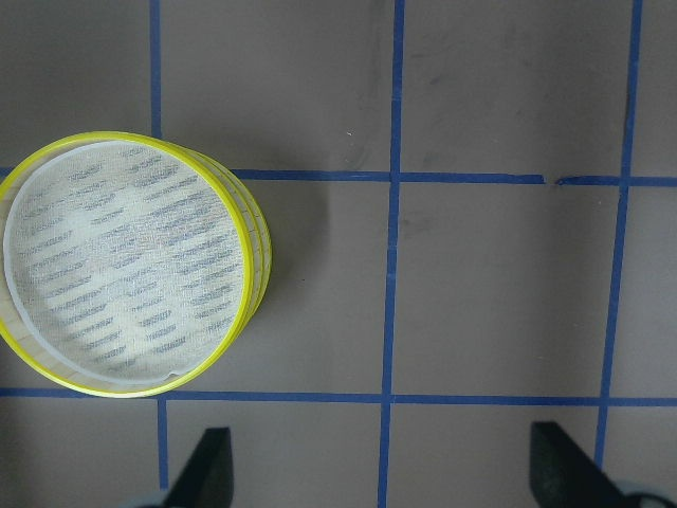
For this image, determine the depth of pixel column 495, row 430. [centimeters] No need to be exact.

54 centimeters.

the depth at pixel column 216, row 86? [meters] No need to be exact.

0.49 meters.

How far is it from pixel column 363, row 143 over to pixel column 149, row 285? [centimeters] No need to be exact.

25 centimeters.

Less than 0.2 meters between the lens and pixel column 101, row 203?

Nope.

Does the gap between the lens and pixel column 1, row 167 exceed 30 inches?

Nope.

